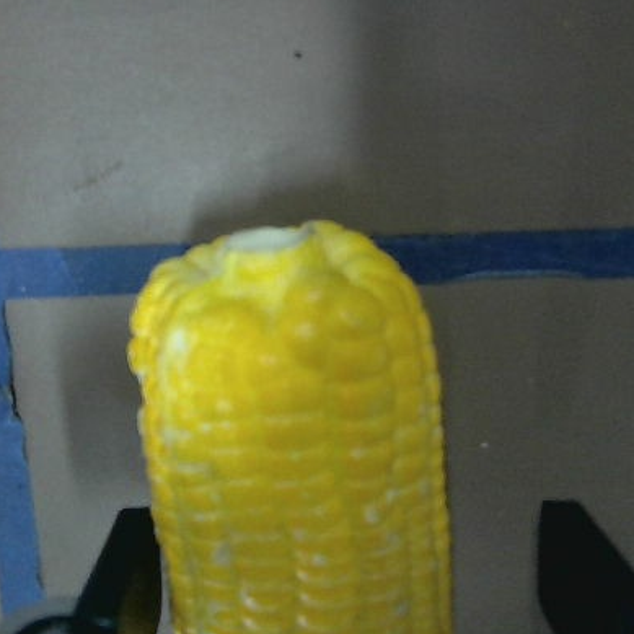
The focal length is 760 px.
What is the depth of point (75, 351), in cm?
16.0
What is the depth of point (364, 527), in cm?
12.2
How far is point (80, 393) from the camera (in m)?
0.162
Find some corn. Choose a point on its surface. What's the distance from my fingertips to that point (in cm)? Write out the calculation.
Where the fingertips would meet: pixel (345, 534), depth ≈ 16.0 cm
Corn: pixel (284, 362), depth ≈ 11.2 cm
Forward = object depth − fingertip depth = 11.2 − 16.0 = -4.8 cm
Right of the fingertips ≈ -1.3 cm
Down from the fingertips ≈ -4.3 cm
Straight-line distance = √(forward² + right² + down²) = √((-4.8)² + (-1.3)² + (-4.3)²) = 6.6 cm
